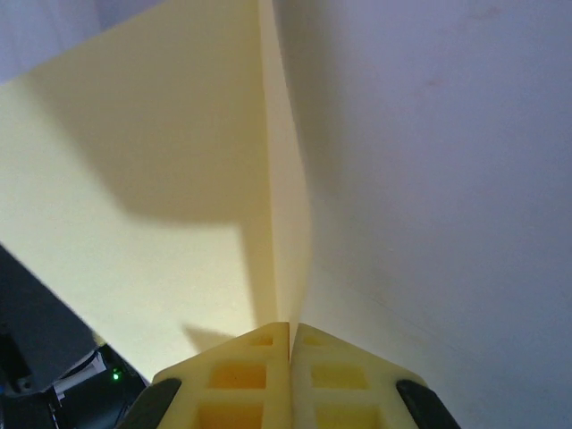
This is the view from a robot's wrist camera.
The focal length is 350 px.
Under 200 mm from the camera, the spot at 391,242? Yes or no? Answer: Yes.
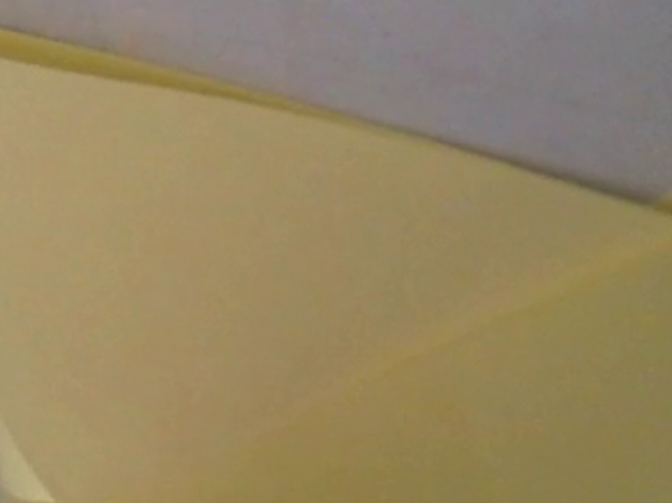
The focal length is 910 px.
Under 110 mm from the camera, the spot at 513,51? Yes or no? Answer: Yes.
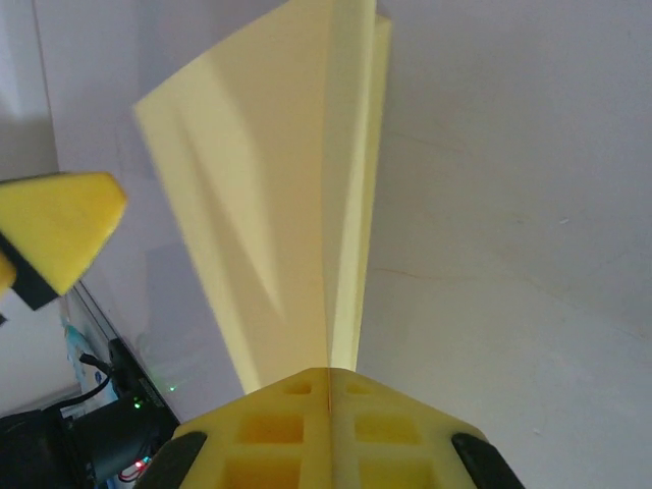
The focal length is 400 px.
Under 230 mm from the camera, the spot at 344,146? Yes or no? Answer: Yes.
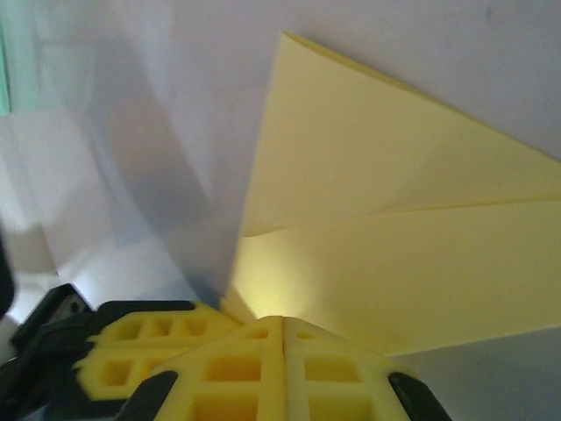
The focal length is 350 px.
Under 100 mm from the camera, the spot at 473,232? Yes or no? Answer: Yes.
